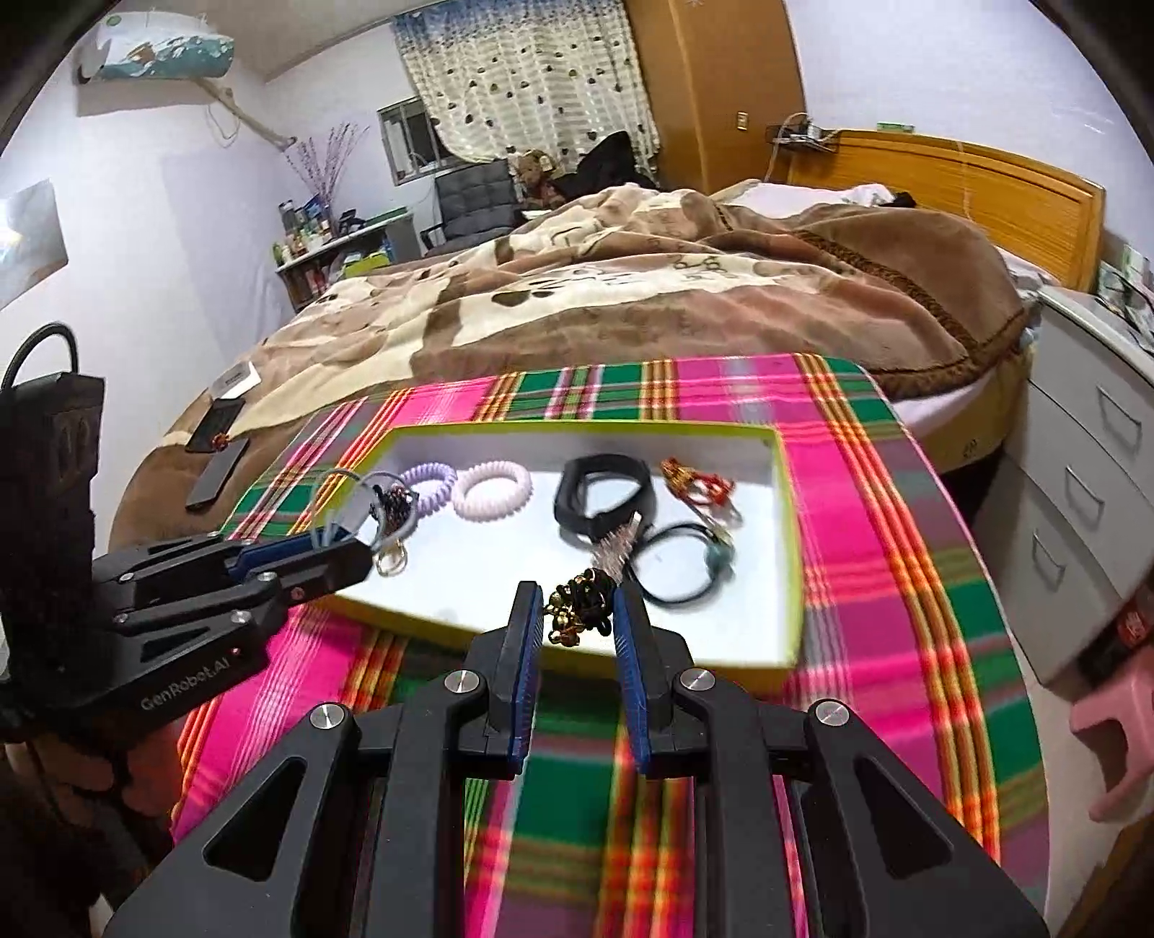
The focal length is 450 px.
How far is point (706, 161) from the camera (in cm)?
145.2
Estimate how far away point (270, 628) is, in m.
0.110
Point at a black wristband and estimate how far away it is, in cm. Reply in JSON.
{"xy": [570, 516], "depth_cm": 24.1}
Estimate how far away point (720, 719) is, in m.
0.066
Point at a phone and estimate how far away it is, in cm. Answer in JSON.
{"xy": [218, 470], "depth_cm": 54.4}
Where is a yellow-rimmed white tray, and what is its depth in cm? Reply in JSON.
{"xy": [454, 587], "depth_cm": 23.8}
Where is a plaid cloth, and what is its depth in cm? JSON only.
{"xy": [570, 848], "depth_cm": 12.8}
